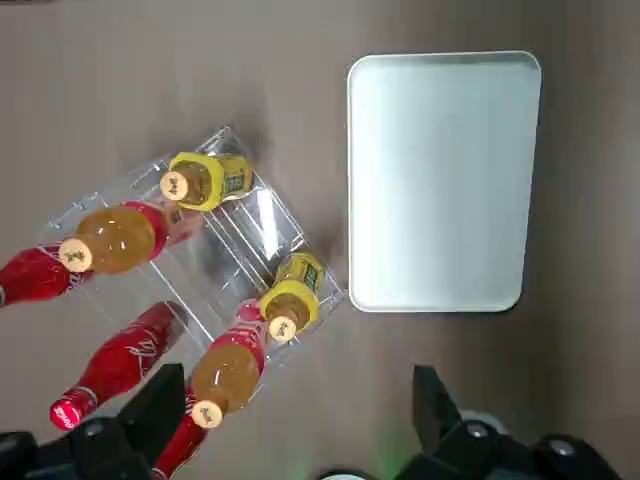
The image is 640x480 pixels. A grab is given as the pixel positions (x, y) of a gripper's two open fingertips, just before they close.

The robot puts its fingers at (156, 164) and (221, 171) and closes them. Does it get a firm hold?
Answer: Yes

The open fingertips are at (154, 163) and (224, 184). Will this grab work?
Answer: Yes

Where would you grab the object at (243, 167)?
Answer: [[189, 223], [193, 145]]

